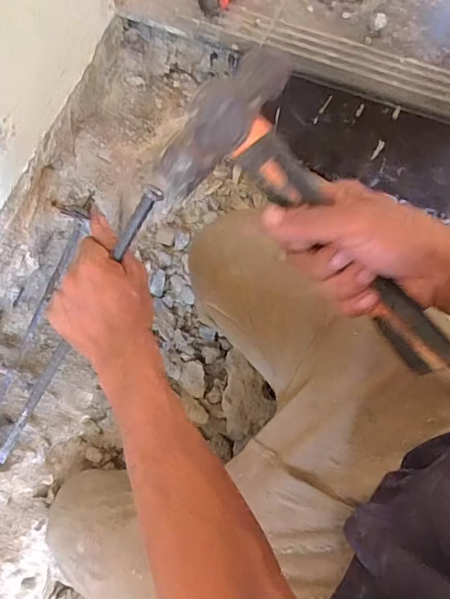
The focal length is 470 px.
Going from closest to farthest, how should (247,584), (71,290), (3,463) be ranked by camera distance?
(247,584) → (71,290) → (3,463)

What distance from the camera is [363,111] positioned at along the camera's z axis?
1.885 feet

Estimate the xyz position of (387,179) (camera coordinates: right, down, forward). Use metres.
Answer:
(0.220, -0.163, 0.655)

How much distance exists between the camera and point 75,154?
1.978ft

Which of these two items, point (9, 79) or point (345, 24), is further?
point (345, 24)

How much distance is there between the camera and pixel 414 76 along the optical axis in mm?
556

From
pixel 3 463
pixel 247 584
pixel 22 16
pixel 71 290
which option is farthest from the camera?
pixel 3 463

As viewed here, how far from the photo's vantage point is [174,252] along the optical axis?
68.3cm

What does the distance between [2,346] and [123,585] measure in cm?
31.2

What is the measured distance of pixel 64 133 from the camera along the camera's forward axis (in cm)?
55.8

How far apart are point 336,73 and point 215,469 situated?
459mm

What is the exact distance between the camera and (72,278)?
39.0cm

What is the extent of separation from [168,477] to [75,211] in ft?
1.305

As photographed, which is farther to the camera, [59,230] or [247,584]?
[59,230]

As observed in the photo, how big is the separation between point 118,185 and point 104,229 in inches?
9.09

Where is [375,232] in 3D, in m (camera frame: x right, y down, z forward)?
(0.098, -0.043, 0.310)

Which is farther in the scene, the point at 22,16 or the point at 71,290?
the point at 22,16

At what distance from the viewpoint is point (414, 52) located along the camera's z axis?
569 mm

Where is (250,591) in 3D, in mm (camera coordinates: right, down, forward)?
(15, 169, 264)

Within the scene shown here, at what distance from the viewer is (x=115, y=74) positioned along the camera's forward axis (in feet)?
2.038

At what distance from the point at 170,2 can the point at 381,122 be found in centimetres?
29.5

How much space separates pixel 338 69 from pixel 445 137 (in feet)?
0.481

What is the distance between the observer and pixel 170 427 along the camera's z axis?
1.134 ft
